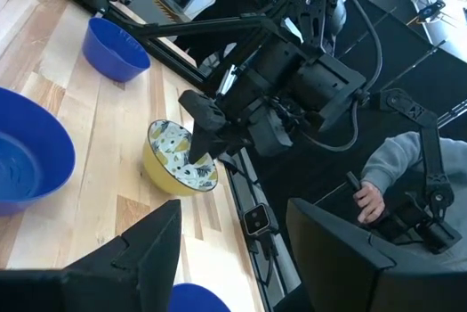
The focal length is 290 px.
Shift needed to aim at the blue bowl near x=111, y=62, excluding any forward motion? Report lengths in mm. Count right and up as positive.
[-178, +50]

Robot self-check: advance 300 mm in gripper direction; still short of the blue bowl near x=111, y=62?
yep

